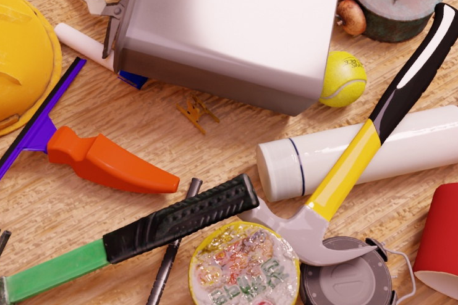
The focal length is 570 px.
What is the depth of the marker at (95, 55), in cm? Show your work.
Edge pixels: (54, 26), (145, 82)
Actual span parallel to the image plane ≈ 13.3 cm
Apparent span = sqrt((145 - 54)^2 + (82 - 26)^2) = 107 px
Distance = focal length * actual span / apparent span = 570 * 13.3 / 107 = 70.9 cm
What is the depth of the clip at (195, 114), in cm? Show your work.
Edge pixels: (176, 103), (205, 134)
Actual span parallel to the image plane ≈ 4.9 cm
Apparent span = sqrt((205 - 176)^2 + (134 - 103)^2) = 42 px
Distance = focal length * actual span / apparent span = 570 * 4.9 / 42 = 66.5 cm
